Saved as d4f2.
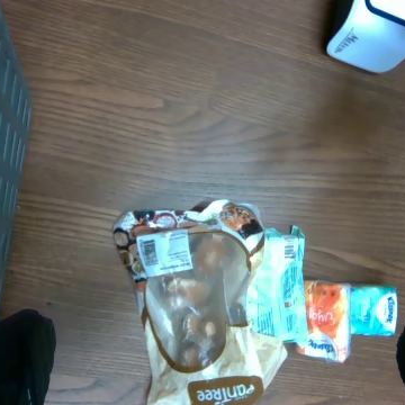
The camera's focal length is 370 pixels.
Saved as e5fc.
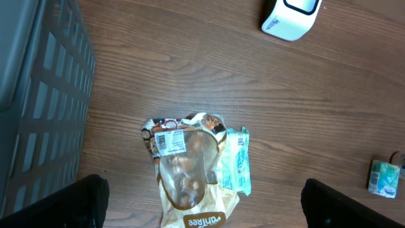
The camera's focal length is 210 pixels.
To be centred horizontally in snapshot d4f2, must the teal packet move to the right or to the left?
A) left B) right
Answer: A)
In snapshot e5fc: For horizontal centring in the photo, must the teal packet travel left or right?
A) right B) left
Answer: B)
